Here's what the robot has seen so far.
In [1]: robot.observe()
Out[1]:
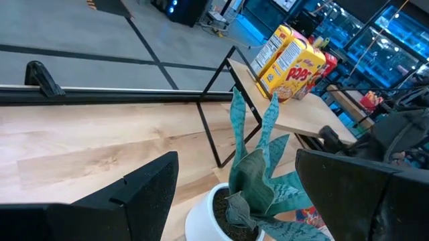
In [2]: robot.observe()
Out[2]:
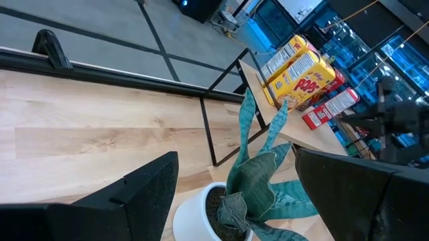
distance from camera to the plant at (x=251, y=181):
9 inches
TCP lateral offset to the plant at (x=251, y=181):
right: 1 inch
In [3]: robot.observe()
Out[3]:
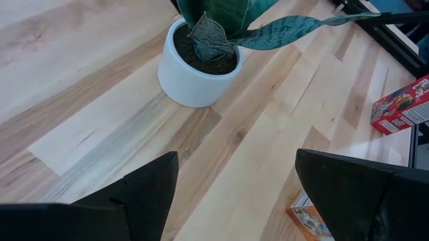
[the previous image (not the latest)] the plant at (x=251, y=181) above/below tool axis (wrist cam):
down: 3 inches
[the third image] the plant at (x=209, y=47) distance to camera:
8 inches
